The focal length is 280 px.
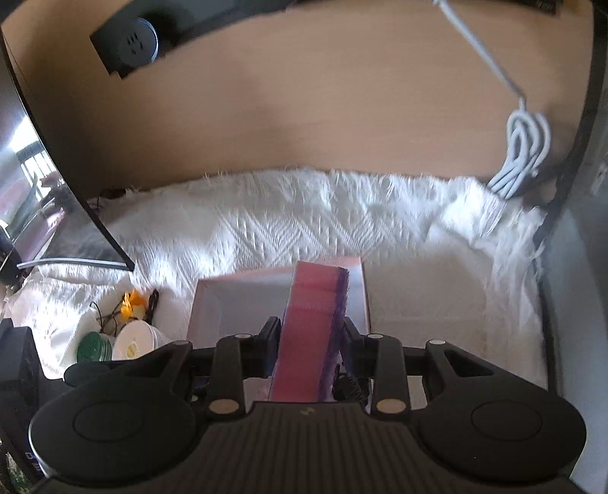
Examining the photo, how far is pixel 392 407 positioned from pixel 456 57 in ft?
0.94

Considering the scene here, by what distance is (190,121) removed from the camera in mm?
309

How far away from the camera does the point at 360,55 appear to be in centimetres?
21.6

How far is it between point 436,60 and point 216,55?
0.22m

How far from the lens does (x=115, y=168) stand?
38.5 centimetres

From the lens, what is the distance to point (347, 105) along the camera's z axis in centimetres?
26.6

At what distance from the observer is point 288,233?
1.163 feet

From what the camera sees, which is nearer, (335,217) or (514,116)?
(514,116)

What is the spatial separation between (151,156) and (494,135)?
45.8 cm

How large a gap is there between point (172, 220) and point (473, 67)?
1.400ft

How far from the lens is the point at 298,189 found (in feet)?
1.17

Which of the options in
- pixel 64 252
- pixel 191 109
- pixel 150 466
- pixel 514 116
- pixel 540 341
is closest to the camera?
pixel 150 466

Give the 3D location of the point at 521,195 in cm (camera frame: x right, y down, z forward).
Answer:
(27.0, -7.9, 27.7)

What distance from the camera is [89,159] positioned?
1.219ft

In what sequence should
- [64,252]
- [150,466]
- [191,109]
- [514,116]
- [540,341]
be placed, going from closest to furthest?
[150,466]
[514,116]
[540,341]
[191,109]
[64,252]

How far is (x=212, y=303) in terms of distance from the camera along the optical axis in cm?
34.2

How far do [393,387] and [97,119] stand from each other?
0.49 m

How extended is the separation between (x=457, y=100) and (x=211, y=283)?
13.54 inches

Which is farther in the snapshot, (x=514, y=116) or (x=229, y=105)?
(x=229, y=105)

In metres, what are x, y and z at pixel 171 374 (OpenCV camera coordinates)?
(-0.036, 0.031, 0.065)

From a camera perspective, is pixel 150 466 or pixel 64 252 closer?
pixel 150 466

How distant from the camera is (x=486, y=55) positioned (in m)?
0.13

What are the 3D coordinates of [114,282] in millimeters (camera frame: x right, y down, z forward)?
(-354, 45, 431)
